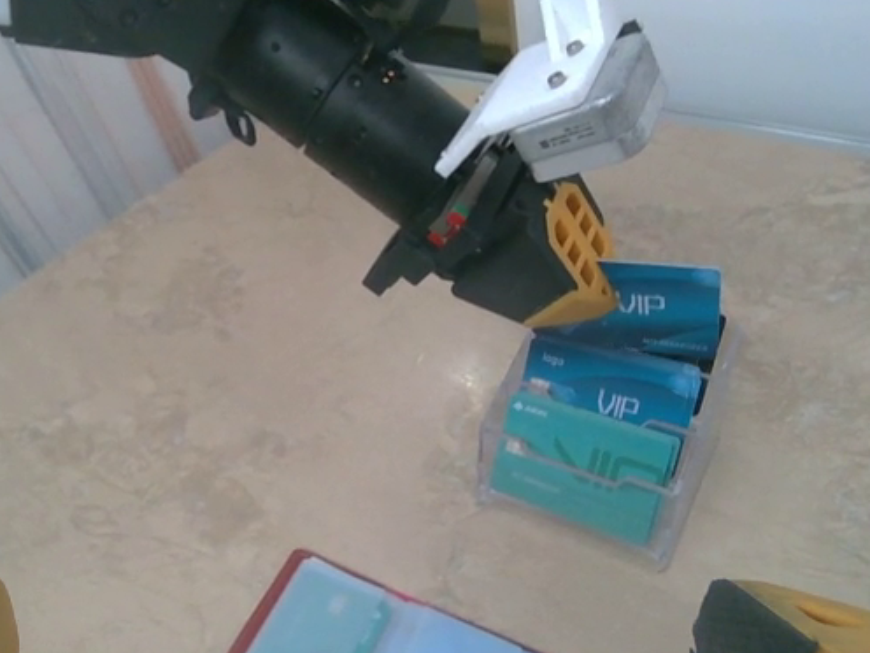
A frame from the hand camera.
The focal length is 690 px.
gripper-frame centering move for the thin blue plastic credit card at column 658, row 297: right by 13.0 cm, down by 3.7 cm
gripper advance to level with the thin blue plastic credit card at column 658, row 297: 21.4 cm
